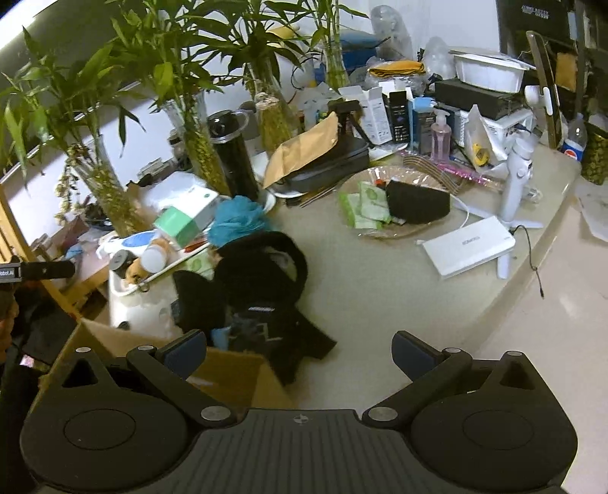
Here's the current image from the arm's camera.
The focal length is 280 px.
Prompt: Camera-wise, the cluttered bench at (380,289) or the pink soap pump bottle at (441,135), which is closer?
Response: cluttered bench

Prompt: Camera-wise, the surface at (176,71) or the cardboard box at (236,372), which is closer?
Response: cardboard box at (236,372)

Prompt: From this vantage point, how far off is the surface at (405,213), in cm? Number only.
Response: 48.6

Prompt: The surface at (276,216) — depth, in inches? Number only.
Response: 24.1

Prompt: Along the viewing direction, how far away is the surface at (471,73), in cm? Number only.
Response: 53.0

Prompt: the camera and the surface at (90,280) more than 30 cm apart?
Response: Yep.

